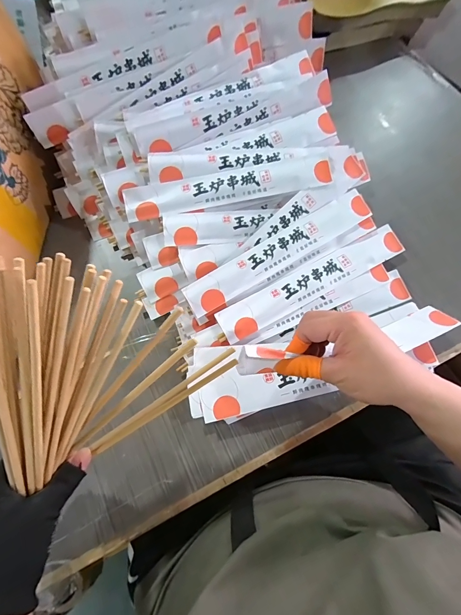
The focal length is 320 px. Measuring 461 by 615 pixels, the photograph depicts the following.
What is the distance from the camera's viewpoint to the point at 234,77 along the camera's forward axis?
0.446 m

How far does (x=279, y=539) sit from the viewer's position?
10.77 inches

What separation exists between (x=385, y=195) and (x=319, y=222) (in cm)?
15.7

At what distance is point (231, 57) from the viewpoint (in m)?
0.438

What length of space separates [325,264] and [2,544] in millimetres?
432

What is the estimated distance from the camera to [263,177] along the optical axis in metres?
0.426

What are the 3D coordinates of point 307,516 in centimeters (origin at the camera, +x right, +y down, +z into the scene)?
(7.0, 19.1, 28.9)

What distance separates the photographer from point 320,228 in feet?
1.400

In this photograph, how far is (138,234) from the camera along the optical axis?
0.448 metres

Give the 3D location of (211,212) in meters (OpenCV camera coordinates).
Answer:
(-0.026, -0.128, 0.425)

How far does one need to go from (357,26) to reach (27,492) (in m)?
0.878

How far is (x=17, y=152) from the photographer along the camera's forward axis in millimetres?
437

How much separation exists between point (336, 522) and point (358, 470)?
11.4cm

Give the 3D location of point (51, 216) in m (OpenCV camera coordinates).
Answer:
(-0.281, -0.142, 0.495)

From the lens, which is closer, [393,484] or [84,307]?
[84,307]

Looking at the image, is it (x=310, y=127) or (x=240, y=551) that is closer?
(x=240, y=551)

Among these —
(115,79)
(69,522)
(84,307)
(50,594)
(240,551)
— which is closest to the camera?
(84,307)

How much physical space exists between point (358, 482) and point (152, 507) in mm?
231

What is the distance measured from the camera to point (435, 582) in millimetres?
198

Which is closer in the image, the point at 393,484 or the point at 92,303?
the point at 92,303

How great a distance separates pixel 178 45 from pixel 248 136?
14.9 cm

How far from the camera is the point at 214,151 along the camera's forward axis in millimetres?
437

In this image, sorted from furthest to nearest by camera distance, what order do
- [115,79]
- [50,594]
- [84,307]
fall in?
[50,594] > [115,79] > [84,307]
